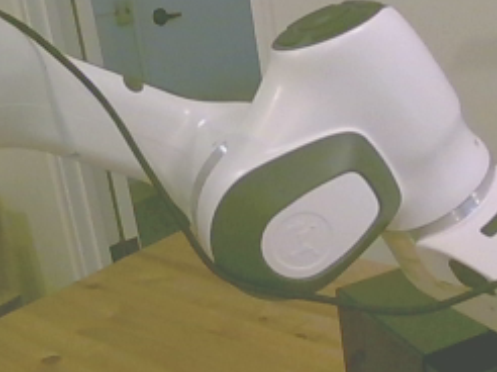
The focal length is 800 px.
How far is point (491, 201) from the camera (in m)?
0.48
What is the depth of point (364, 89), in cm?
43.7
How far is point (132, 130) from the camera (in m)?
0.51
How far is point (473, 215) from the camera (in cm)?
47.6
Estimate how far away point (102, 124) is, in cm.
50.0
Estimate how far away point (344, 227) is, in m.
0.43
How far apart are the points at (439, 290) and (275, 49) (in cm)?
23.6
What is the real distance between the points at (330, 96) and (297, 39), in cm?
3.8
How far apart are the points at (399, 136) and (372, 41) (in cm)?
5.5
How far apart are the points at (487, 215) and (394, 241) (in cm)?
6.1
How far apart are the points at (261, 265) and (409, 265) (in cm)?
11.9
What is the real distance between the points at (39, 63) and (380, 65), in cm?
19.5
